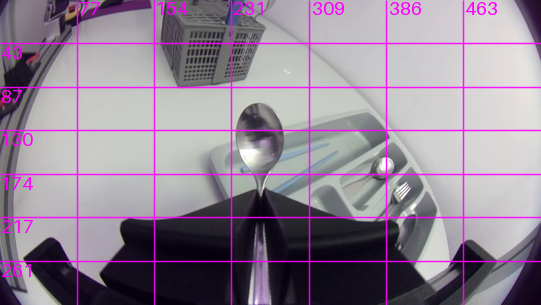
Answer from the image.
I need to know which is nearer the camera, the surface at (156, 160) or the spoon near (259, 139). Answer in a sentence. Between the surface at (156, 160) and the spoon near (259, 139), the one that comes first in depth is the spoon near (259, 139).
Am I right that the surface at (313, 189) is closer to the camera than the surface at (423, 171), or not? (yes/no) Yes
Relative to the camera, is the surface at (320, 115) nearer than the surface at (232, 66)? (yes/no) No
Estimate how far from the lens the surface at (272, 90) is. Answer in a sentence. The surface at (272, 90) lies at roughly 0.391 m from the camera.
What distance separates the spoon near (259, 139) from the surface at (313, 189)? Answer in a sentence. The estimated distance from the surface at (313, 189) to the spoon near (259, 139) is 0.122 m.
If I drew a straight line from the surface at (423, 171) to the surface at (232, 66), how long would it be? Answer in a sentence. Measured in 3D, the distance from the surface at (423, 171) to the surface at (232, 66) is 0.627 m.
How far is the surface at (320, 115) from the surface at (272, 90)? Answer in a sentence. The estimated distance from the surface at (272, 90) to the surface at (320, 115) is 0.115 m.
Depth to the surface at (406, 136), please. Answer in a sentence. From where the picture was taken, the surface at (406, 136) is about 0.488 m away.
